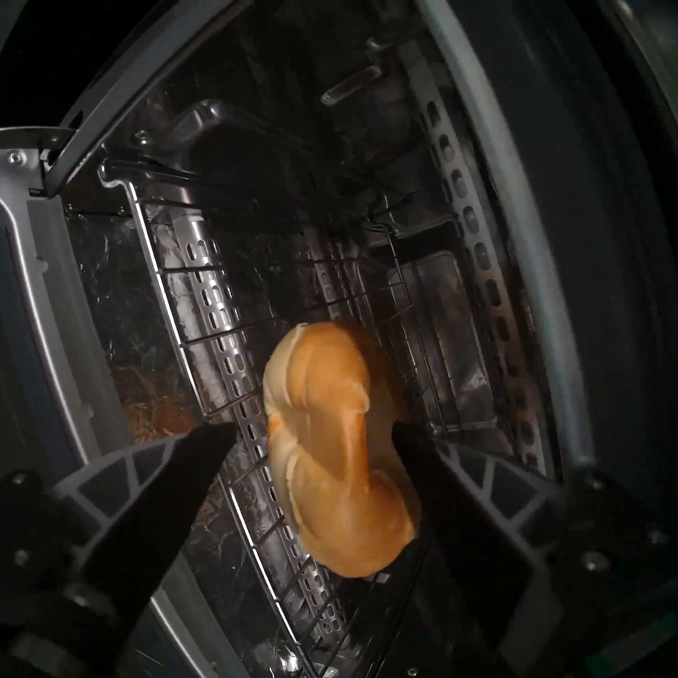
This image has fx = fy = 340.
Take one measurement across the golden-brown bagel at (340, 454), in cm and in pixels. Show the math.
Actual size: about 9.5 cm
Endpoints: (322, 322), (357, 576)
Size in pixels = sqrt((357 - 322)^2 + (576 - 322)^2) = 256 px
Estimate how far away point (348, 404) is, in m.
0.108
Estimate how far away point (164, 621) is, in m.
0.126
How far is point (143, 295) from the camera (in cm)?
18.1
